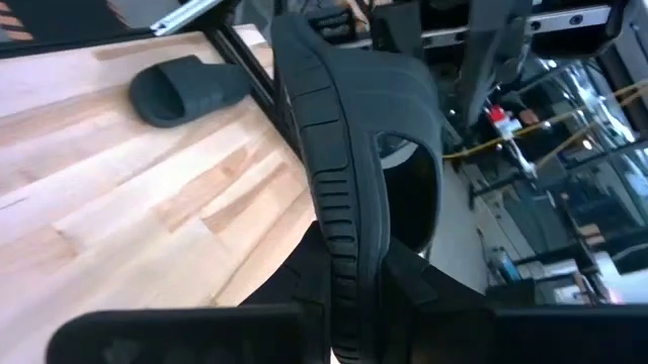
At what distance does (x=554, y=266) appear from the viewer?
3859 mm

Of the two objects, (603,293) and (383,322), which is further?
(603,293)

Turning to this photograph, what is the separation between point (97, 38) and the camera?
0.476m

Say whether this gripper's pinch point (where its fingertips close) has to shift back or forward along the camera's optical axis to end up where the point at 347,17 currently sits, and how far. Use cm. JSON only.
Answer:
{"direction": "forward", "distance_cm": 10.1}

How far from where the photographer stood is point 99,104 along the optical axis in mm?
436

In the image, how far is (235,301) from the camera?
0.457m

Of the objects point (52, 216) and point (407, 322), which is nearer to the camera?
point (407, 322)

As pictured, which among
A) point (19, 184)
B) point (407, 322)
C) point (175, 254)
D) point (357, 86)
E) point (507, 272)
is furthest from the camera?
point (507, 272)

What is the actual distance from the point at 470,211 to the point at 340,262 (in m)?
4.724

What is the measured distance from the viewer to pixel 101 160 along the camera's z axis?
0.407 metres

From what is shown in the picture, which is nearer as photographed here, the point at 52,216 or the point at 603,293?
the point at 52,216

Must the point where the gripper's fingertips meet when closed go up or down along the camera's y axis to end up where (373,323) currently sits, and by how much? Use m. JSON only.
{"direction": "down", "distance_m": 0.019}

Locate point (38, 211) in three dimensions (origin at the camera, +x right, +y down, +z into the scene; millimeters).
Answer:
(-294, 33, 340)

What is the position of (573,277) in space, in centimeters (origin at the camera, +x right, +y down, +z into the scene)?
(259.6, 101.1, 337.1)

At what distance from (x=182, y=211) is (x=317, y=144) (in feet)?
1.376

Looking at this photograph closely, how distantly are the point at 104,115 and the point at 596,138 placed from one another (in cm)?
509.6

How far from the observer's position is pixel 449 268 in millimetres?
3149

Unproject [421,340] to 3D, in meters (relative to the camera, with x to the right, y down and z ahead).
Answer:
(0.019, 0.030, 0.062)

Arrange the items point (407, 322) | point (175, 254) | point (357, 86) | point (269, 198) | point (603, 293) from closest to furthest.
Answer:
1. point (407, 322)
2. point (357, 86)
3. point (175, 254)
4. point (269, 198)
5. point (603, 293)

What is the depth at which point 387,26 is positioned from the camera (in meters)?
0.193

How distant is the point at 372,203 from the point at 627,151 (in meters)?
5.229

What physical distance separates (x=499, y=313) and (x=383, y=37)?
0.624ft

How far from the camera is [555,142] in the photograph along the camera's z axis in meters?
4.124

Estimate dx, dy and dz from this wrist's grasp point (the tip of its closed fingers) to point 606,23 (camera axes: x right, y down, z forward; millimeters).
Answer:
(153, -108, 79)

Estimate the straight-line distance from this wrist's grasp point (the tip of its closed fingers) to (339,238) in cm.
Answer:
2.5

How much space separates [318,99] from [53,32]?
0.521m

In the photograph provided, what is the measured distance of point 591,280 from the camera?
3454 mm
